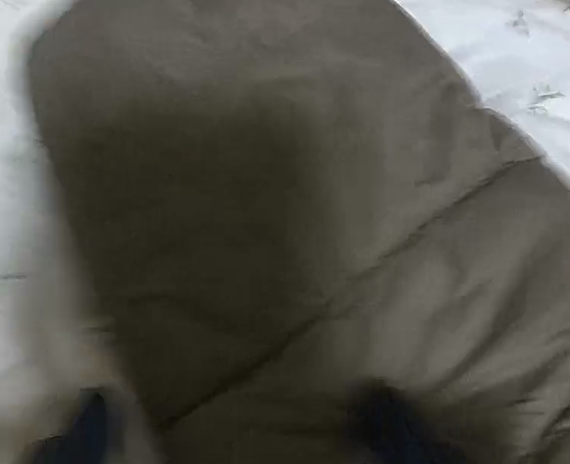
**Question:** Depth ordering question: the surface at [326, 284] in front of the surface at [51, 453] relative to the camera?
a. Yes
b. No
**Answer:** b

**Question:** From this vantage point, how far off is the surface at [178, 228]?
a. 7.8 centimetres
b. 13.6 centimetres
**Answer:** b

**Question:** How far from the camera would you say the surface at [68, 192] is?
a. 13.9 centimetres
b. 62.0 centimetres
c. 29.3 centimetres
d. 6.6 centimetres
**Answer:** a

**Question:** Find the depth of the surface at [116, 199].
a. 13.9 centimetres
b. 8.2 centimetres
c. 23.5 centimetres
d. 4.8 centimetres
**Answer:** a

**Question:** For this image, determine the depth of the surface at [212, 348].
a. 5.0 centimetres
b. 12.1 centimetres
c. 7.8 centimetres
**Answer:** b

**Question:** Camera distance of the surface at [330, 312]?
a. 27.4 centimetres
b. 12.5 centimetres
**Answer:** b

